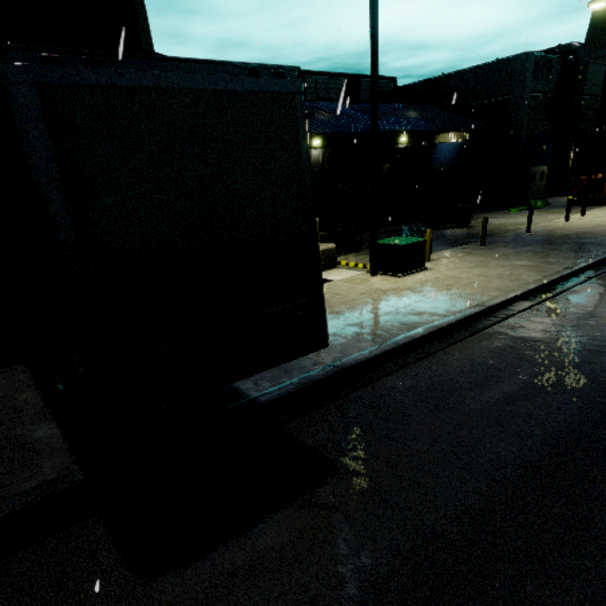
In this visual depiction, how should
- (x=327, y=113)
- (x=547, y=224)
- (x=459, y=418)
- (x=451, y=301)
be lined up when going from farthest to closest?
(x=327, y=113), (x=547, y=224), (x=451, y=301), (x=459, y=418)

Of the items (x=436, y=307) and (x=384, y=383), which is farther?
(x=436, y=307)

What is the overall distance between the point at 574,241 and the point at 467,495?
1686 centimetres

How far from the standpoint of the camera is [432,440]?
6.07 meters

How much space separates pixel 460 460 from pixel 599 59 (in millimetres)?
81630

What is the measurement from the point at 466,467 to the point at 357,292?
319 inches

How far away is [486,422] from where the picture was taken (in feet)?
21.3

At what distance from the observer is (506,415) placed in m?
6.64

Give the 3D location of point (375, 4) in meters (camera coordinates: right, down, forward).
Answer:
(1.92, -8.04, 12.98)

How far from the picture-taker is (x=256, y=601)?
3.69m

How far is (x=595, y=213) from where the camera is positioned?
2621 cm

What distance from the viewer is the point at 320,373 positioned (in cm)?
775

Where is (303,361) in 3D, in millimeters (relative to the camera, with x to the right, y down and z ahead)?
(-6, 1204, 8386)

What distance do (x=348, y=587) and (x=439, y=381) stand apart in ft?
15.3

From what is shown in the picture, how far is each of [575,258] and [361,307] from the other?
339 inches

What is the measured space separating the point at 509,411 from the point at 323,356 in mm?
3398

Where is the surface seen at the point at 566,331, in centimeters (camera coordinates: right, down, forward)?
(576, 70, 986)

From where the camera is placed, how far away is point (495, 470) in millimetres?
5401

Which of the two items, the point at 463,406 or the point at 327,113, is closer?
the point at 463,406

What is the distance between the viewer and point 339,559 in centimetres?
412

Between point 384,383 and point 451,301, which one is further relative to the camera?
point 451,301

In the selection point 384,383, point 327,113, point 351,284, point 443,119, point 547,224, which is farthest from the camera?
point 443,119

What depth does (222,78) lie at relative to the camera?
12.9 feet
